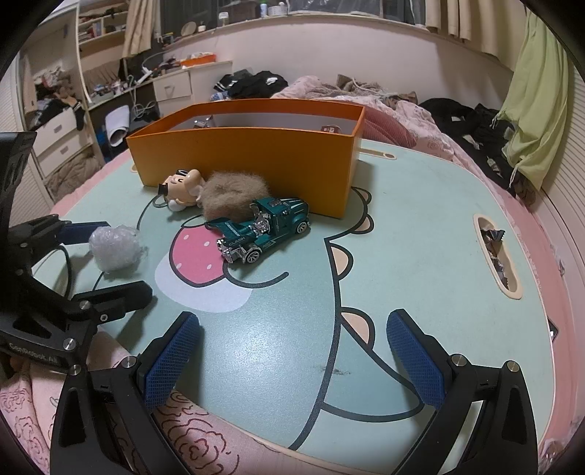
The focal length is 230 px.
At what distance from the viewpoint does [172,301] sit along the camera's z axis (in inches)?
4.83

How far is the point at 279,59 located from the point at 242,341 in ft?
4.981

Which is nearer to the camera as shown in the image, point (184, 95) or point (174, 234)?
point (174, 234)

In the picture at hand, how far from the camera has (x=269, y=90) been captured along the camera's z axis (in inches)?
40.16

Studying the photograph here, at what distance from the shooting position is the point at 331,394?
88 millimetres

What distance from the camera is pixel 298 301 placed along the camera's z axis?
0.124 meters

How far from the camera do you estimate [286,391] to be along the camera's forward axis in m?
0.089

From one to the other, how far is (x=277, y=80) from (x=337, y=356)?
1372 mm

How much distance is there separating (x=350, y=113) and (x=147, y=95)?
179.0 cm

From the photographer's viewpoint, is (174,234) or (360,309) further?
(174,234)

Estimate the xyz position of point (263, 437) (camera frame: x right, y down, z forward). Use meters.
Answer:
(-0.013, 0.084, 0.073)

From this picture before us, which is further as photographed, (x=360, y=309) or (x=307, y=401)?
(x=360, y=309)

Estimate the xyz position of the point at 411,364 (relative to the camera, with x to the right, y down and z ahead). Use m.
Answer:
(0.050, 0.049, 0.076)

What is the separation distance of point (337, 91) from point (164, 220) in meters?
1.040

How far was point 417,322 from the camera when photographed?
111mm

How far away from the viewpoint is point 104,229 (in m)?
0.124

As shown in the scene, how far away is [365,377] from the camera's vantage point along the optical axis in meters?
0.092

